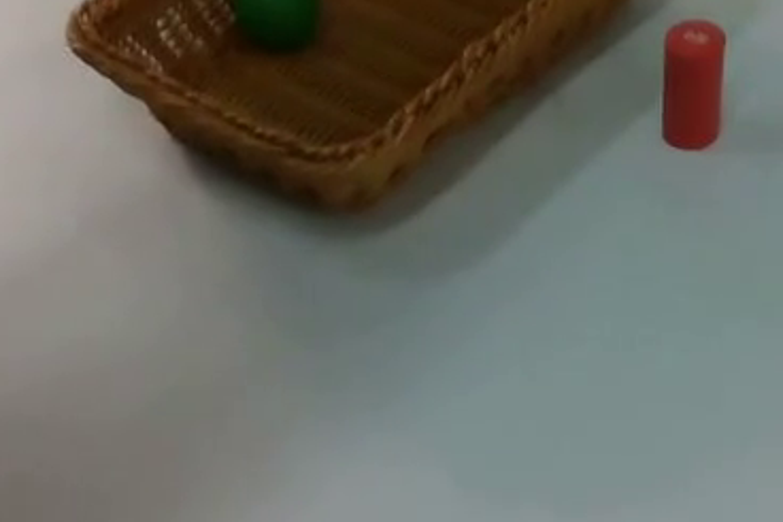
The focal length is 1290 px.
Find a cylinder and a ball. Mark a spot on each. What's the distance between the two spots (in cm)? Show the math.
Cylinder: pixel (692, 86), depth: about 62.4 cm
Ball: pixel (273, 3), depth: about 67.5 cm
Gap in the image plane: about 21.9 cm
Depth gap = 67.5 - 62.4 = 5.1 cm
Distance = sqrt(gap in the image plane^2 + depth gap^2) = sqrt(21.9^2 + 5.1^2) = 22.5 cm
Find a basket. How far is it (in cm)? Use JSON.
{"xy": [441, 101], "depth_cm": 59.4}
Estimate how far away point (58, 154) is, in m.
0.661
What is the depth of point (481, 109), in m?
0.657
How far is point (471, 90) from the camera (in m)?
0.616
